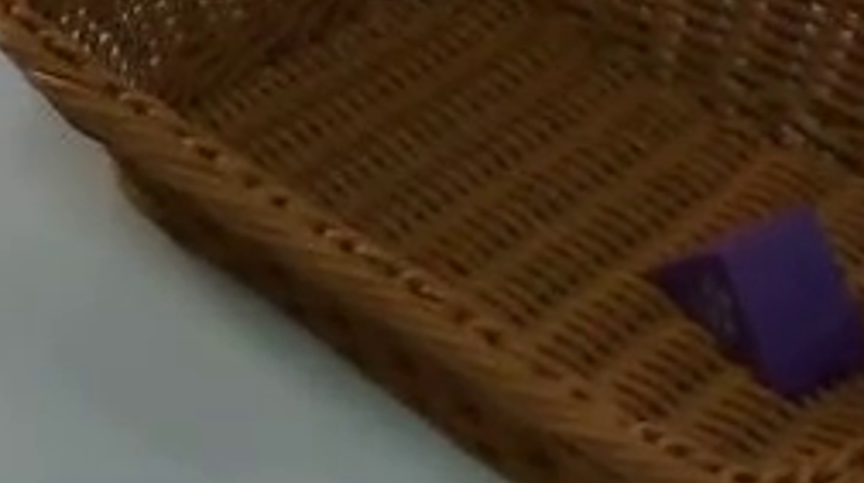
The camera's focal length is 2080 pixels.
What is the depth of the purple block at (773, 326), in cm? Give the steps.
True span ≈ 4.3 cm
Edge pixels: (731, 238), (805, 392)
Span in the image = √((805 - 731)² + (392 - 238)²) = 171 px
Distance from the camera = focal length · true span / span in the image = 2080 · 4.3 / 171 = 52.3 cm
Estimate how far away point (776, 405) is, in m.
0.532
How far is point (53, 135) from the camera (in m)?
0.630
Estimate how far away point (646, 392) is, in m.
0.538
